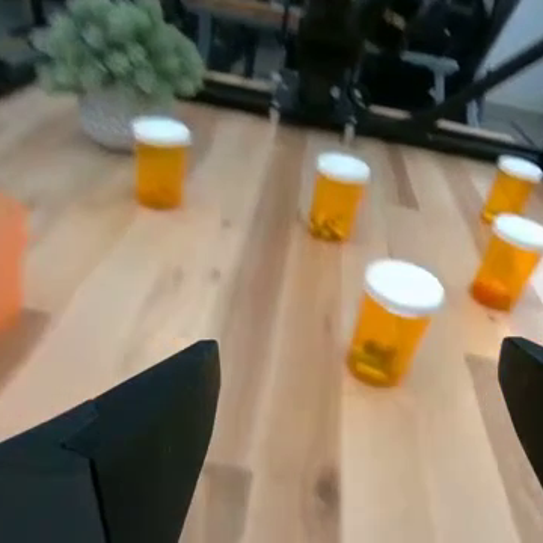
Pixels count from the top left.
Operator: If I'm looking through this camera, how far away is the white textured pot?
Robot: 46.2 centimeters
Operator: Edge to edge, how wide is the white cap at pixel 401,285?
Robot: 4.6 centimeters
